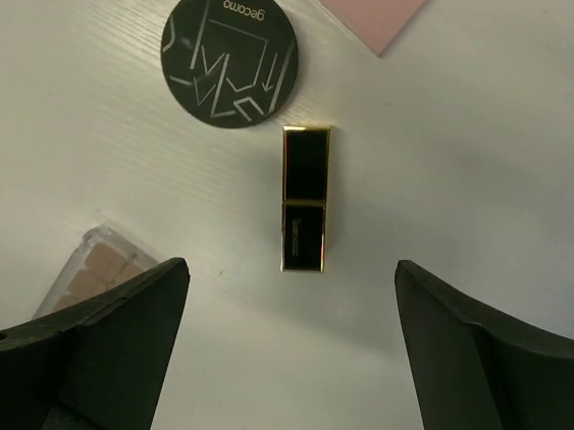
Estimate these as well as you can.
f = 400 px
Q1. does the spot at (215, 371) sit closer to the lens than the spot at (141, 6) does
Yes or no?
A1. No

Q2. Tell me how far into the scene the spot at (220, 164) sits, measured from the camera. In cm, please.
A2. 21.8 cm

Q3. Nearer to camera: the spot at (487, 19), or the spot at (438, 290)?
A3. The spot at (438, 290)

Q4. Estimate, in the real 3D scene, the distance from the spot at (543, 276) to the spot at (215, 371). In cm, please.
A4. 20.4 cm

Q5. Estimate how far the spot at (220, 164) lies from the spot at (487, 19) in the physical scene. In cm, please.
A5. 15.1 cm

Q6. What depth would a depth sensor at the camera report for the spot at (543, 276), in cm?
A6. 21.7 cm

